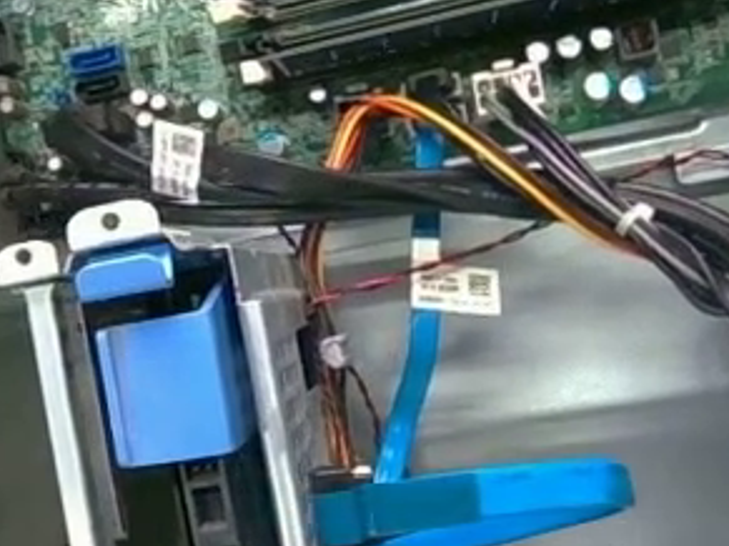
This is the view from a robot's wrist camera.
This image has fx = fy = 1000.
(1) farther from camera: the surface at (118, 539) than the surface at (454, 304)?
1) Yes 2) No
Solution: 2
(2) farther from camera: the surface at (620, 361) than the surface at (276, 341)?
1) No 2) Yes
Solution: 2
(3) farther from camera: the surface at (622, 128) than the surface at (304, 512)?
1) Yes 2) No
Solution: 1
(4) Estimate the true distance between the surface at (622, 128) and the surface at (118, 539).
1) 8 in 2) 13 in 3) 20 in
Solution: 1
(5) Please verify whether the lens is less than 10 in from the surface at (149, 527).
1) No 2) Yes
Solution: 2
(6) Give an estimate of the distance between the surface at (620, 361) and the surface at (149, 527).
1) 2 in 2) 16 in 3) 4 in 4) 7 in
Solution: 4
